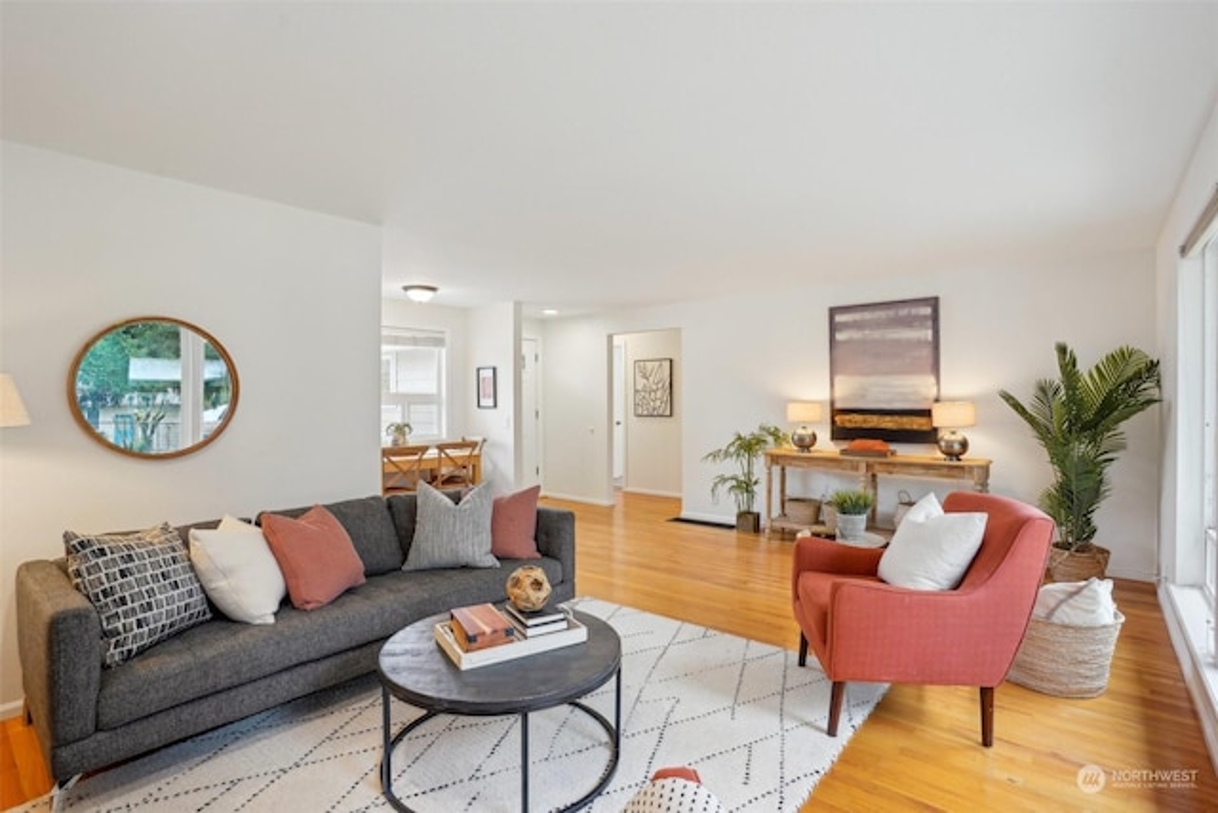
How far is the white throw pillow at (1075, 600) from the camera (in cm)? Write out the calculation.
Edges: (1033, 611), (1116, 606)
True size: about 35.9 cm
Apparent size = sqrt((1116 - 1033)^2 + (611 - 606)^2) = 83 px
Focal length: about 620 px
Distance from the camera = focal length * true size / apparent size = 620 * 35.9 / 83 = 268.2 cm
